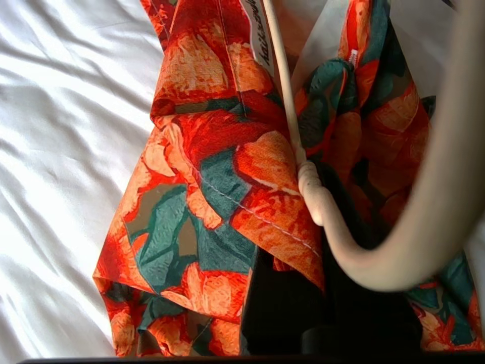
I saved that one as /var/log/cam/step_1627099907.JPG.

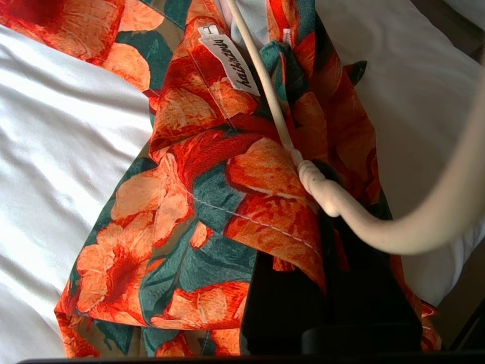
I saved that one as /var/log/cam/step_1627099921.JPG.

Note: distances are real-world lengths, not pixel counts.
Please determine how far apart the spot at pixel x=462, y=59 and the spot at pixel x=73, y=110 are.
46.7 centimetres
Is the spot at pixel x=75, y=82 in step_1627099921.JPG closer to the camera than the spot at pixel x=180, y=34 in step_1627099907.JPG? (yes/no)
No
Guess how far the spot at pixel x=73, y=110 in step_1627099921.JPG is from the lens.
34.7 centimetres
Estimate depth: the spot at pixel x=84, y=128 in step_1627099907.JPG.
34.0 centimetres
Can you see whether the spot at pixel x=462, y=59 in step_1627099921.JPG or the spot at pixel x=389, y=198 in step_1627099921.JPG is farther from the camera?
The spot at pixel x=462, y=59 in step_1627099921.JPG
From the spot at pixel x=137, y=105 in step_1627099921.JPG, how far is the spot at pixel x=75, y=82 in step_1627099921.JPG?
6.8 centimetres
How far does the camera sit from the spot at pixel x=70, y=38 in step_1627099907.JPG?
37.2 centimetres
